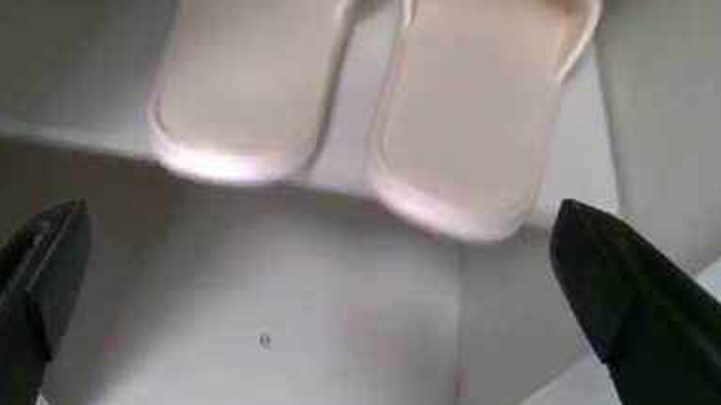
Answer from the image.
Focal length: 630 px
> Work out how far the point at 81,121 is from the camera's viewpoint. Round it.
Maybe 26 centimeters.
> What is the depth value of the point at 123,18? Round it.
The point at 123,18 sits about 31 centimeters away.
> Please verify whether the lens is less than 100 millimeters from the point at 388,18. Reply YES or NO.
NO.
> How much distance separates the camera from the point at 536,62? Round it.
It's 30 centimeters away.
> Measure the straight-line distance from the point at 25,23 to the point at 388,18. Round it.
Approximately 18 centimeters.
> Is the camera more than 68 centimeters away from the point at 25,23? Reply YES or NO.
NO.
